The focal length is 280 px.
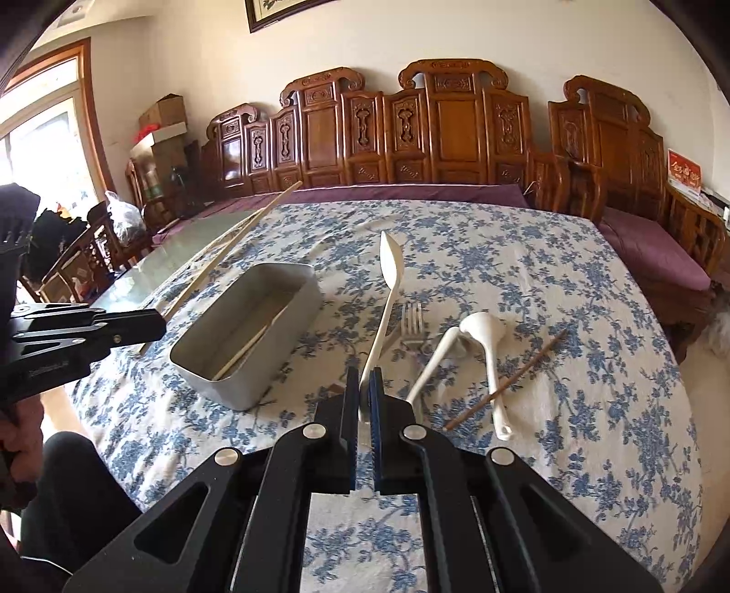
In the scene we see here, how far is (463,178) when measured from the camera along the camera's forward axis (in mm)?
1147

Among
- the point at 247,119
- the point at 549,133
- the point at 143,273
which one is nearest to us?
the point at 143,273

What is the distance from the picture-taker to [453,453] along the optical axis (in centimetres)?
6.9

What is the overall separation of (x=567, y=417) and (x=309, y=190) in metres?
1.454

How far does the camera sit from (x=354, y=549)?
0.506 feet

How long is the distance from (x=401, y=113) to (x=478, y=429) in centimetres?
137.7

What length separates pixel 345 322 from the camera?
1.189 feet

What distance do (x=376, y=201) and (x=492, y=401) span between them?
2.022ft

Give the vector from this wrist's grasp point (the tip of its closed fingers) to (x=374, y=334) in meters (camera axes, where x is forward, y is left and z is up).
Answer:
(0.207, -0.013, 0.005)

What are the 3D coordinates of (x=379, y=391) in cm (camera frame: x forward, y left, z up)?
(10.2, -0.6, -3.1)

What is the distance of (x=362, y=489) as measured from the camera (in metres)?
0.196

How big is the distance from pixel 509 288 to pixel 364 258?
0.246 meters

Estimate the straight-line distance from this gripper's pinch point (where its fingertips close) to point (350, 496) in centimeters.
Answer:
13.3

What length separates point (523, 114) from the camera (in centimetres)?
88.9

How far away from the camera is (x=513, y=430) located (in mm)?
211

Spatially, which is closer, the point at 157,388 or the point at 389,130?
the point at 157,388

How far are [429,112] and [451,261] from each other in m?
1.058

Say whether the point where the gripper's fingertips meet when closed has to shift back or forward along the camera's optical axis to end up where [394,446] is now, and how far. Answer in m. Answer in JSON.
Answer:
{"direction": "back", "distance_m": 0.053}

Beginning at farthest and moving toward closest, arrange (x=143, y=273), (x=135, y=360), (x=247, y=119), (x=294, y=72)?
(x=247, y=119)
(x=294, y=72)
(x=143, y=273)
(x=135, y=360)

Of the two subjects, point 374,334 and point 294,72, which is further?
point 294,72

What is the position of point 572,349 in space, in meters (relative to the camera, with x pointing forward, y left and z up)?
(0.262, -0.248, -0.049)

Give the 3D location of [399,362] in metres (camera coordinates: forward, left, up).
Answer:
(0.297, -0.039, -0.058)

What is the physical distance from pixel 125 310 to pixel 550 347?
0.829 metres

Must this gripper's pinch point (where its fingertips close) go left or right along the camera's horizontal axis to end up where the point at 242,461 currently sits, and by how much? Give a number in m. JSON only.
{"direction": "left", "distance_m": 0.034}

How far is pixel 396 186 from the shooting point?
120.6 centimetres

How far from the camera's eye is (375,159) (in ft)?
4.144

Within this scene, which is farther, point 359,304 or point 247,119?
point 247,119
